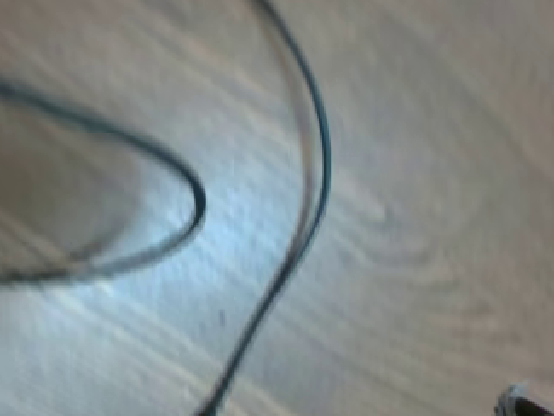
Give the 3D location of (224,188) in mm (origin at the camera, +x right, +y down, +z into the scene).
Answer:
(-27, -10, 281)

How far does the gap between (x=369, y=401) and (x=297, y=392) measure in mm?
48

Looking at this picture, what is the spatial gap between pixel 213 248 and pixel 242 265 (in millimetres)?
18

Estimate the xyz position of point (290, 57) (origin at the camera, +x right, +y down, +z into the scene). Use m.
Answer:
(0.007, -0.078, 0.289)

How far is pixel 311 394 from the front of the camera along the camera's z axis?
12.27 inches

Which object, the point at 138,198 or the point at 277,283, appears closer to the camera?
the point at 138,198

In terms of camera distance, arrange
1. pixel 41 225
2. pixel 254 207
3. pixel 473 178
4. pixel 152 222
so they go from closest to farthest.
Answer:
pixel 41 225, pixel 152 222, pixel 254 207, pixel 473 178

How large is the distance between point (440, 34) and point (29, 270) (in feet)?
0.84

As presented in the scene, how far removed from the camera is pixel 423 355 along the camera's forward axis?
1.118ft

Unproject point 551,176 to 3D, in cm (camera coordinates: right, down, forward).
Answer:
(17.5, -2.0, 36.8)

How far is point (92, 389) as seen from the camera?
0.861ft

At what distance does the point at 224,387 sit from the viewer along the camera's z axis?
0.29 m

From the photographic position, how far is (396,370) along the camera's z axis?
0.33m

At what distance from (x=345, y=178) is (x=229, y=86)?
82mm

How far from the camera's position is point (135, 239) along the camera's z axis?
0.27 meters

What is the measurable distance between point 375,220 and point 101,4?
0.598 ft

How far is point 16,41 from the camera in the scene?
0.776 feet

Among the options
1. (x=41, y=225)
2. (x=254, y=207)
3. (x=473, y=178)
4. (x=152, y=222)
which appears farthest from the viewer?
(x=473, y=178)

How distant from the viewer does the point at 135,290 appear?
0.27 meters

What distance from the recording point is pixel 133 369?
27.0 centimetres

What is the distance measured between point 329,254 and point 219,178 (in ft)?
0.25

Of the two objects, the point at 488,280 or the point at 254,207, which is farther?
the point at 488,280
